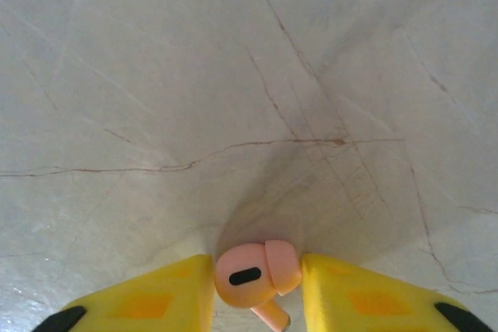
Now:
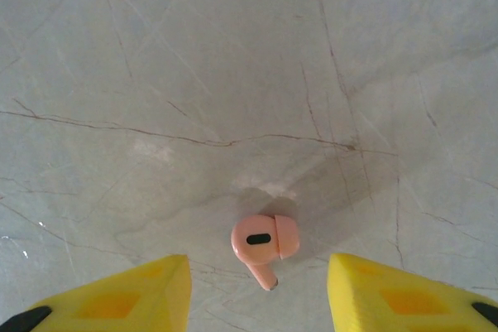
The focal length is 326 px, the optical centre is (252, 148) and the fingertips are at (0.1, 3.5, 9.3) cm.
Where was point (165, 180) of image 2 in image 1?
[131, 221]
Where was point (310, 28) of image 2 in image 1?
[245, 0]
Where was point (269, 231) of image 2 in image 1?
[258, 264]
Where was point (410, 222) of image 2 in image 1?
[443, 221]
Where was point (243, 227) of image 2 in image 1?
[226, 263]
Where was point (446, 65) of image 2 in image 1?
[440, 6]
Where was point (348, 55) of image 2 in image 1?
[303, 22]
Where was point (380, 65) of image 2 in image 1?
[350, 27]
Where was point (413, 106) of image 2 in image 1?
[408, 71]
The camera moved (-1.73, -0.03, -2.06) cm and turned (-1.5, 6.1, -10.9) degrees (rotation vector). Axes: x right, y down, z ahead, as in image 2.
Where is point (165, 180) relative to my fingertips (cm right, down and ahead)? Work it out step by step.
Match in image 1: (131, 221)
Lens distortion: small
With the camera's turn undone = (131, 221) rotated by (1.5, -6.1, 10.9) degrees = (79, 187)
Disparity in x = 79 - 165 = -86 px
Pixels from centre = 79 - 252 = -173 px
Depth = (focal length × move right - pixels from centre × move ahead) / disparity = (326 × (-1.73) - (-173) × (-2.06)) / (-86) = (-563.98 - 356.38) / (-86) = -920.36 / (-86) = 10.7 cm
Right of the camera = (x - centre x) × depth / focal length = (165 - 252) × 10.7 / 326 = -2.9 cm
Down from the camera = (y - centre y) × depth / focal length = (180 - 148) × 10.7 / 326 = 1.1 cm
Offset = (right, down, depth) - fingertips = (-2.9, 1.1, 10.7) - (0.1, 3.5, 9.3) = (-3.0, -2.4, 1.4) cm
If I closed now, would that point be between the fingertips? no
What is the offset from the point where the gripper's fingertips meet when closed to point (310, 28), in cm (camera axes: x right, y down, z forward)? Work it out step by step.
Match in image 1: (245, 0)
Lens distortion: small
With the camera's turn undone = (245, 0) rotated by (1.5, -6.1, 10.9) degrees = (239, -13)
Disparity in x = 239 - 310 = -71 px
Pixels from centre = 239 - 252 = -13 px
Depth = (focal length × move right - pixels from centre × move ahead) / disparity = (326 × (-1.73) - (-13) × (-2.06)) / (-71) = (-563.98 - 26.78) / (-71) = -590.76 / (-71) = 8.3 cm
Right of the camera = (x - centre x) × depth / focal length = (310 - 252) × 8.3 / 326 = 1.5 cm
Down from the camera = (y - centre y) × depth / focal length = (28 - 148) × 8.3 / 326 = -3.1 cm
Offset = (right, down, depth) - fingertips = (1.5, -3.1, 8.3) - (0.1, 3.5, 9.3) = (1.4, -6.6, -1.0) cm
If I closed now, would that point be between the fingertips? no
